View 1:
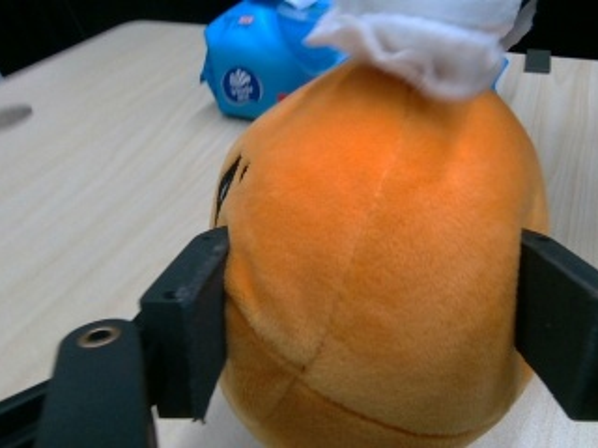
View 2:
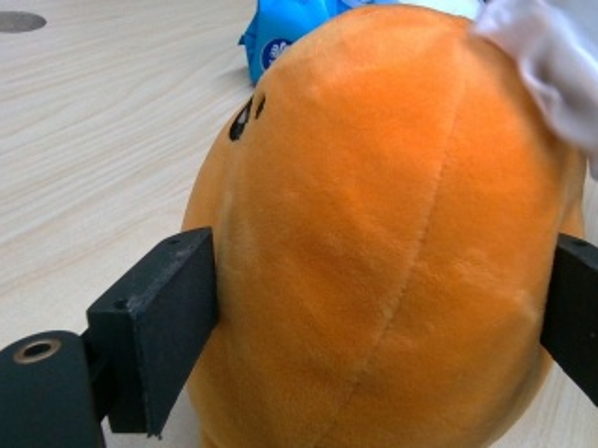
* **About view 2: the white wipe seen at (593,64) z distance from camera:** 6.6 cm
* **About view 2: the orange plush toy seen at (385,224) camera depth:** 6.3 cm
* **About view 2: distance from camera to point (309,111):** 6.8 cm
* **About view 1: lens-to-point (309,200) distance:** 7.5 cm
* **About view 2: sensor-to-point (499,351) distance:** 6.7 cm
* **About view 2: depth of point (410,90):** 6.4 cm
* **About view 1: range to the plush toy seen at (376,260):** 7.0 cm
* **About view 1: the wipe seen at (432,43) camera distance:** 8.6 cm
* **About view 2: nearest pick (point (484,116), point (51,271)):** point (484,116)
